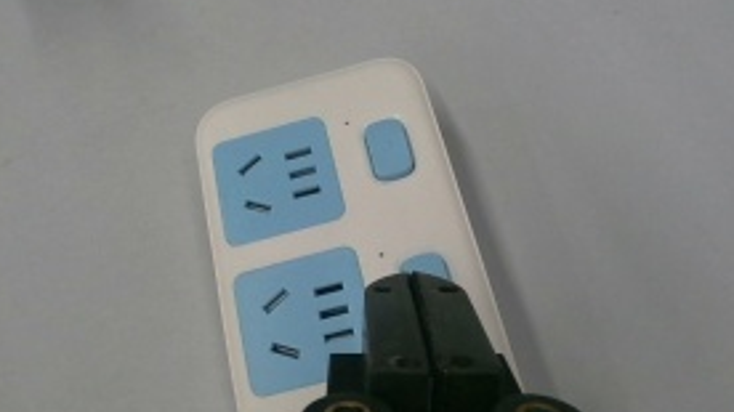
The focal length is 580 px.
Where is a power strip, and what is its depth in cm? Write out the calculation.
Location: (328, 184)
Edges: (219, 298), (470, 227)
Size in the image = sqrt((470 - 219)^2 + (298 - 227)^2) = 261 px
Real size ≈ 7.0 cm
Distance = focal length * real size / size in the image = 580 * 7.0 / 261 = 15.6 cm
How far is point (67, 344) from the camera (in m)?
0.19
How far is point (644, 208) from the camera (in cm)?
17.6
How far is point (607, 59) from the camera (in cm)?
19.4
